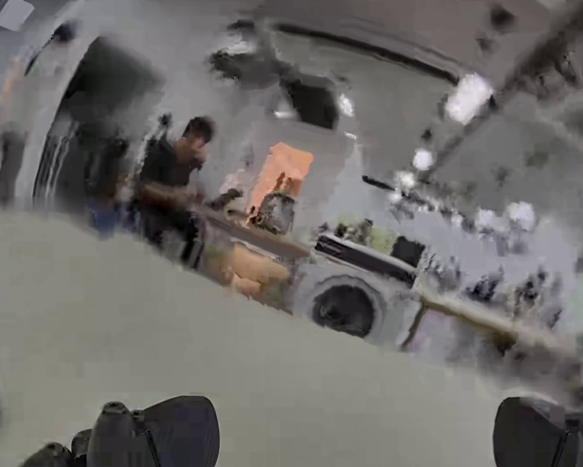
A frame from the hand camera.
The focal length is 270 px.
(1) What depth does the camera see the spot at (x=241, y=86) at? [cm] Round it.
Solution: 621 cm
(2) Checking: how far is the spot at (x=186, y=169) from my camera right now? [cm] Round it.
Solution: 198 cm
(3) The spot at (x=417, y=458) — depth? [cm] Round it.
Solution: 33 cm
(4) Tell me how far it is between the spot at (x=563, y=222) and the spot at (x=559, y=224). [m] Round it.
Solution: 0.15 m
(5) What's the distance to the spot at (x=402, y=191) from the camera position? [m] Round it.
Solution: 7.38 m
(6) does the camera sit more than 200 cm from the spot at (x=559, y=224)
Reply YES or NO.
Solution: YES
